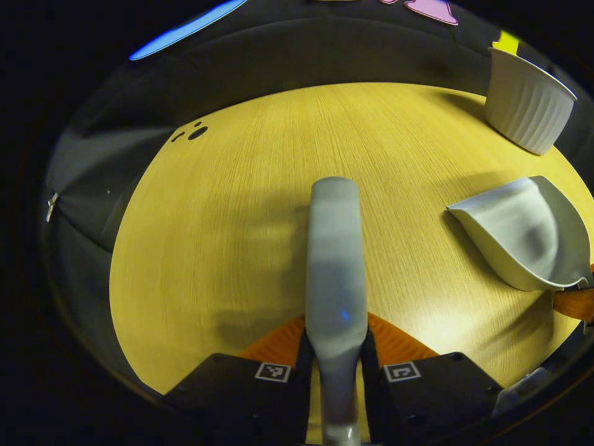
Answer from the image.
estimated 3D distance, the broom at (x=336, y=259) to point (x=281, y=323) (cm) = 8.9
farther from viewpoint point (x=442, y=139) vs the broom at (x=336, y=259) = point (x=442, y=139)
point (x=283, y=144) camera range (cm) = 27.7
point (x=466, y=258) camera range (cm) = 13.3
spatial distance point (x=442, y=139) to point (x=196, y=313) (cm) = 42.3
